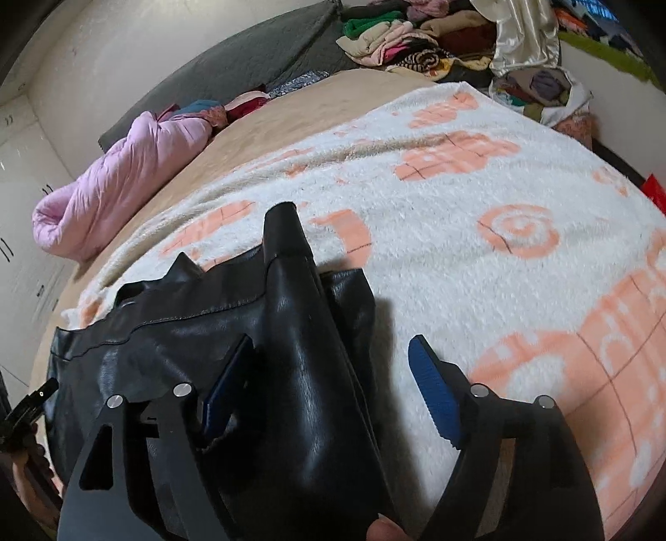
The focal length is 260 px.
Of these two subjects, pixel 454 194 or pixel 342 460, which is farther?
pixel 454 194

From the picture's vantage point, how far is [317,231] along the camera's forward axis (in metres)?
0.222

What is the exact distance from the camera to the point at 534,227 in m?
0.142

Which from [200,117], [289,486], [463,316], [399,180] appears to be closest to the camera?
[289,486]

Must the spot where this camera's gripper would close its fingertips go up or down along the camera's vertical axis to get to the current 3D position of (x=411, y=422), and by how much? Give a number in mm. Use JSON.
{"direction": "down", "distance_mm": 36}

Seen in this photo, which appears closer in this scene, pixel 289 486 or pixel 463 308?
pixel 289 486

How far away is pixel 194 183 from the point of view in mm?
563

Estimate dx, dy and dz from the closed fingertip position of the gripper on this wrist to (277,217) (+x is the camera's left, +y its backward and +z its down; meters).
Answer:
(0.032, -0.012, -0.069)

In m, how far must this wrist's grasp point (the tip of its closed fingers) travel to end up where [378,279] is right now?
0.059

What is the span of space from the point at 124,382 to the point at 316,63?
1.865 m

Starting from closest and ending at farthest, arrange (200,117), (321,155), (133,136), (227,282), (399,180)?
(227,282), (399,180), (321,155), (133,136), (200,117)

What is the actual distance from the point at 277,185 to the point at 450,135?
0.235 meters

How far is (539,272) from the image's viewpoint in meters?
0.122

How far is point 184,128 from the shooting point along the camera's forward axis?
2.842ft

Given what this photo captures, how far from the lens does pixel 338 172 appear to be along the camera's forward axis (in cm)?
28.9

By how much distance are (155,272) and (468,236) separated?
38.6 cm

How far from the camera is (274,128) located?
63.3 centimetres

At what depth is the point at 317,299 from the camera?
0.110 meters

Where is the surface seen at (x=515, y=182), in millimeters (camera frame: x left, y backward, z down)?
(-165, -174, -81)

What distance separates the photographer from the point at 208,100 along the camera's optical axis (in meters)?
1.060

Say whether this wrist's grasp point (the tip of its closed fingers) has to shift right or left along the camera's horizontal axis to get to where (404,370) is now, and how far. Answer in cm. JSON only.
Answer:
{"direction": "right", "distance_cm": 3.8}

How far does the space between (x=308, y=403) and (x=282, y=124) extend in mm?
740

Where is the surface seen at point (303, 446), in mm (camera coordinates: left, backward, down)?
(10, -75, 61)

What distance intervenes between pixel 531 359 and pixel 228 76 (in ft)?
6.568

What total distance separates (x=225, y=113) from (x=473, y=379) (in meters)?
1.553

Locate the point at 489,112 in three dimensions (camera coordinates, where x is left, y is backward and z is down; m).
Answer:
(-0.239, -0.274, -0.243)
